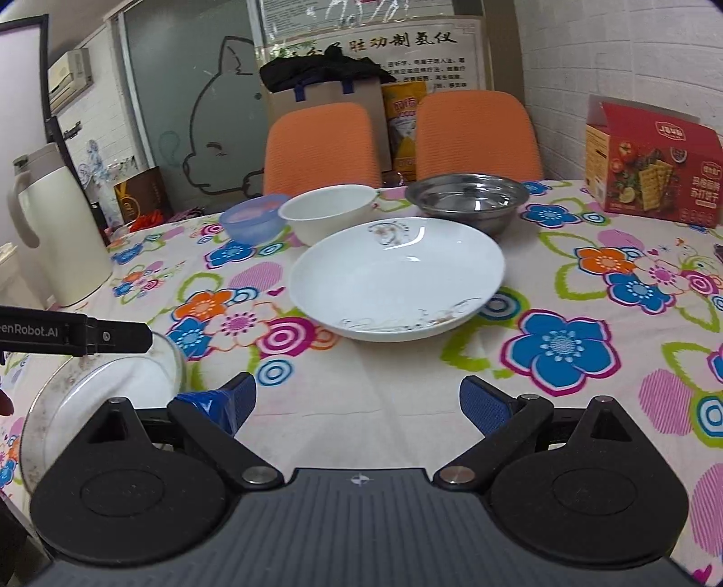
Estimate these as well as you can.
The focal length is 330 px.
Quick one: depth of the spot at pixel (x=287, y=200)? Looks like 43.8 centimeters.
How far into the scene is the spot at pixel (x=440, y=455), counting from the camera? The depth is 15.8 centimeters.
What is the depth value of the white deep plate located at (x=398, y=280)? 30.1 centimeters or so.
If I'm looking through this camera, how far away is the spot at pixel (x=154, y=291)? Somewhere near 36.8 centimeters.
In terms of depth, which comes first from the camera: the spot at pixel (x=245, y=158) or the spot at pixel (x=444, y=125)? The spot at pixel (x=444, y=125) is closest.
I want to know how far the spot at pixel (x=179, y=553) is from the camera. Approximately 3.2 centimeters.
